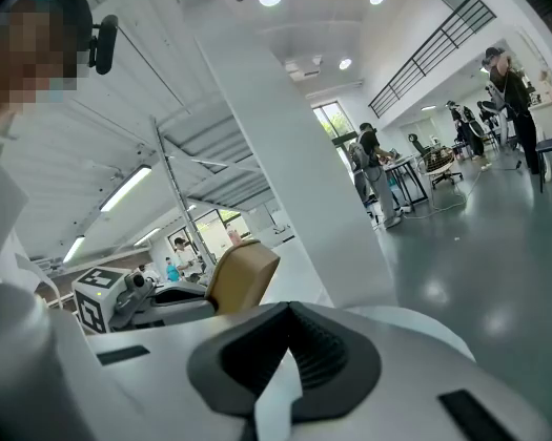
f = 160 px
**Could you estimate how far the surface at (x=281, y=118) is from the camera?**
Depth: 47.7 cm.

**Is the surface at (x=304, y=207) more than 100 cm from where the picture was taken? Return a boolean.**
false

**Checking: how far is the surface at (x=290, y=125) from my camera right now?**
I'd estimate 47.7 cm.

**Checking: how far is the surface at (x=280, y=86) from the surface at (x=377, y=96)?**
It's about 634.2 cm.

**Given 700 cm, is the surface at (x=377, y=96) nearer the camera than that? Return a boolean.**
true

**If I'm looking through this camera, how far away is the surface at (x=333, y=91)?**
I'd estimate 468.5 cm.

